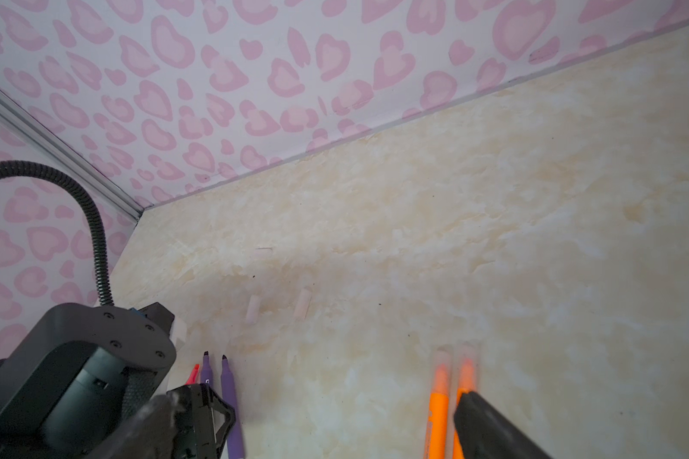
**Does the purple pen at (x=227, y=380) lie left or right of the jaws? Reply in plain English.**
With the gripper as reference, the purple pen at (x=227, y=380) sits to the left.

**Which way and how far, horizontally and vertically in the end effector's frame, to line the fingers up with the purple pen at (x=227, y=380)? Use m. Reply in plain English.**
To center the purple pen at (x=227, y=380) on the tool axis, the gripper moves 0.104 m left and 0.218 m down.

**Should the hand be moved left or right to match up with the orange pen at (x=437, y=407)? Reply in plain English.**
To center on the orange pen at (x=437, y=407), the arm must translate right.

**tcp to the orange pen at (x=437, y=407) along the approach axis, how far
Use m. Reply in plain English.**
For the fingertips to be even with the orange pen at (x=437, y=407), the arm must advance 0.103 m.

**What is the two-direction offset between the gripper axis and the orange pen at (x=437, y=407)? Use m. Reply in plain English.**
To line the gripper up with the orange pen at (x=437, y=407) in its own frame, it should move 0.111 m right and 0.146 m down.

